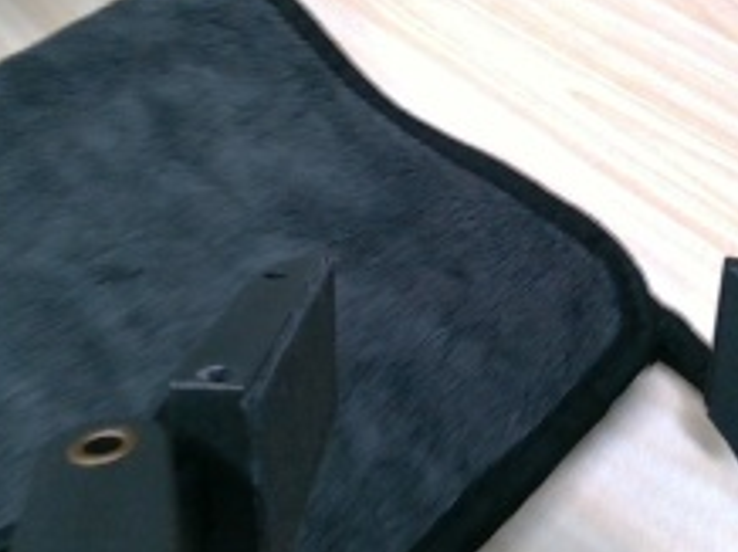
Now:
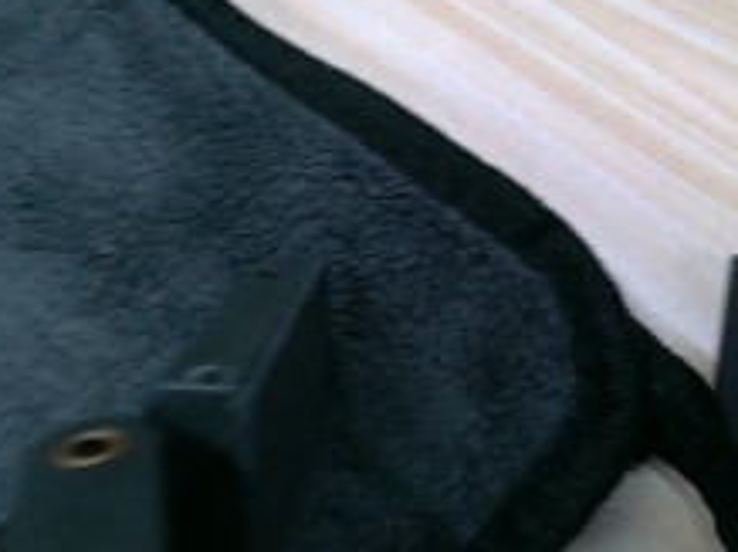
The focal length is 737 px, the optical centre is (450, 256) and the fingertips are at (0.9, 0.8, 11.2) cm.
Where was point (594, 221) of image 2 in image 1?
[623, 236]
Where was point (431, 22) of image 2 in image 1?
[515, 117]
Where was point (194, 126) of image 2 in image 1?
[387, 172]
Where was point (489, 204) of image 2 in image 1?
[569, 221]
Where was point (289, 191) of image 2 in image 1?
[446, 210]
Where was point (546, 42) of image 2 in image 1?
[586, 134]
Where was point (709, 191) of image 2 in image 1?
[685, 225]
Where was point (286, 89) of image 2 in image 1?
[441, 153]
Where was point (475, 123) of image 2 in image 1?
[551, 177]
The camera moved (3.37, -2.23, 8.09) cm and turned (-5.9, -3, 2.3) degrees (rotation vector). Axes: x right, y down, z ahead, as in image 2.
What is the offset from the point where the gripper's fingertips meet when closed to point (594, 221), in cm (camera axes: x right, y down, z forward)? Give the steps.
Same point in image 1: (623, 236)
Lens distortion: small
Without the rotation = (623, 236) rotated by (5.9, 3, -2.3) degrees = (663, 151)
Disparity in y = 151 − 221 = -70 px
Pixels from centre = 151 − 256 = -105 px
Depth = (focal length × move down − pixels from centre × move ahead) / disparity = (737 × (-2.23) − (-105) × 8.09) / (-70) = (-1643.51 − (-849.45)) / (-70) = -794.06 / (-70) = 11.3 cm
Right of the camera = (x − centre x) × depth / focal length = (594 − 450) × 11.3 / 737 = 2.2 cm
Down from the camera = (y − centre y) × depth / focal length = (221 − 256) × 11.3 / 737 = -0.5 cm
Offset = (right, down, depth) − fingertips = (2.2, -0.5, 11.3) − (0.9, 0.8, 11.2) = (1.3, -1.3, 0.1) cm
If I closed now, would that point be between the fingertips? maybe
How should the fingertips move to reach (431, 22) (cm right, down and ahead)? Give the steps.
Same point in image 1: (515, 117)
Lens distortion: small
Without the rotation = (515, 117) rotated by (5.9, 3, -2.3) degrees = (549, 32)
Disparity in x = 549 − 431 = 118 px
Pixels from centre = 549 − 450 = 99 px
Depth = (focal length × move right − pixels from centre × move ahead) / disparity = (737 × 3.37 − 99 × 8.09) / 118 = (2483.69 − 800.91) / 118 = 1682.78 / 118 = 14.3 cm
Right of the camera = (x − centre x) × depth / focal length = (431 − 450) × 14.3 / 737 = -0.4 cm
Down from the camera = (y − centre y) × depth / focal length = (22 − 256) × 14.3 / 737 = -4.5 cm
Offset = (right, down, depth) − fingertips = (-0.4, -4.5, 14.3) − (0.9, 0.8, 11.2) = (-1.3, -5.3, 3.1) cm
If I closed now, would that point be between the fingertips? no
